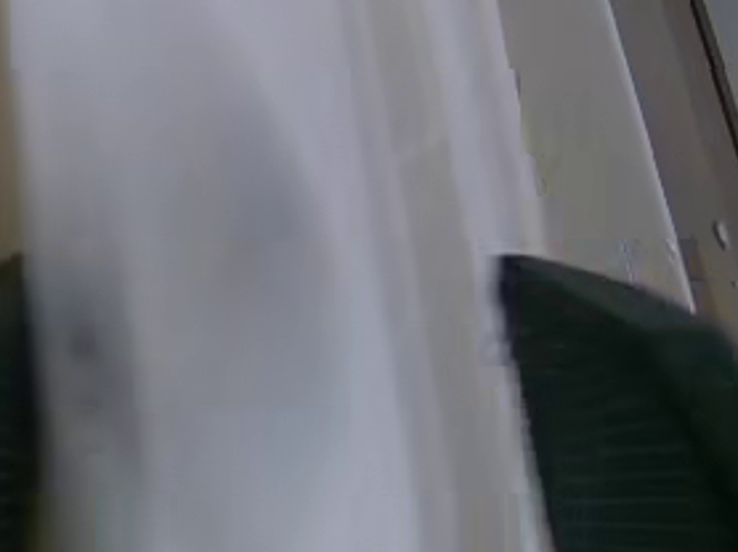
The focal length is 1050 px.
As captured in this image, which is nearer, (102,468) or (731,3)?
(102,468)

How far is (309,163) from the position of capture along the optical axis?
136mm

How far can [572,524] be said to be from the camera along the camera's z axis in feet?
0.29

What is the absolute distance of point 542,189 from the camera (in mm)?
167

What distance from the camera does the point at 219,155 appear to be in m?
0.12

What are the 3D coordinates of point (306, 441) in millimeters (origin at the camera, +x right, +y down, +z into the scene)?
(-7, 19, 120)

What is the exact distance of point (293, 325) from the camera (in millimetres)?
124

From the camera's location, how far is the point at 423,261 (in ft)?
0.49

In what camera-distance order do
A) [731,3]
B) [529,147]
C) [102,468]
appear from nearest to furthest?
[102,468] → [529,147] → [731,3]

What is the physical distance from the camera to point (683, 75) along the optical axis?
0.22 m

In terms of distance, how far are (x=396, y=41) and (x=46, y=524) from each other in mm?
93

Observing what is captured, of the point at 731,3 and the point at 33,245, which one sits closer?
the point at 33,245

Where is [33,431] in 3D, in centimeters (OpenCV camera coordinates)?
(-2.7, 1.3, 8.4)

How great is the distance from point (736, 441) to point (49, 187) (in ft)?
0.20

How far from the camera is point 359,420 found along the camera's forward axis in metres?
0.13

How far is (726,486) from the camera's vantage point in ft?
0.23

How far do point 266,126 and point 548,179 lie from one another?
0.183 ft

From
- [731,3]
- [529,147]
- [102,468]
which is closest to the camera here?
[102,468]

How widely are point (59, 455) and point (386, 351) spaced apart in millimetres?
57

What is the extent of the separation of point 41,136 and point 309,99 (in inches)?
1.88

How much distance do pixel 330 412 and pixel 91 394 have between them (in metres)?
0.04

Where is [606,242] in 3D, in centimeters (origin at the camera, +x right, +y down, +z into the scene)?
(3.6, -0.5, 16.7)
